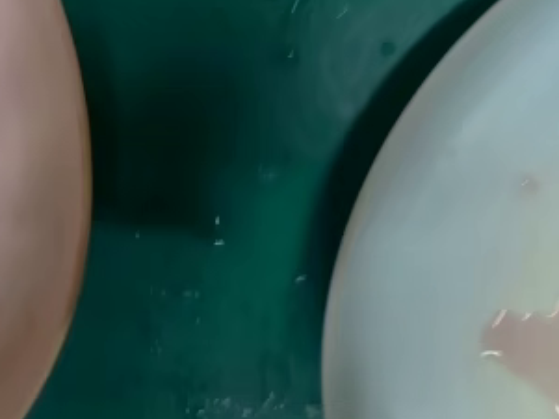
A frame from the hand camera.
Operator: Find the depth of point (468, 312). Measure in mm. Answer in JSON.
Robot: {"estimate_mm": 136}
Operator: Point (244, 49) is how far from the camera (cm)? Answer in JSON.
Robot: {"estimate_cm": 12.9}
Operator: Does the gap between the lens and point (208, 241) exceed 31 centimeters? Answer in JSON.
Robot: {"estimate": false}
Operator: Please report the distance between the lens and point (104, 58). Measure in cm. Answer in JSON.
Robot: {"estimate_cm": 12.9}
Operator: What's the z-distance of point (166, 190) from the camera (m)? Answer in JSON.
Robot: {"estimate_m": 0.134}
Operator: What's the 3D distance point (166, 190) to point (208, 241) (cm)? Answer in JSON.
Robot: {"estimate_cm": 1.4}
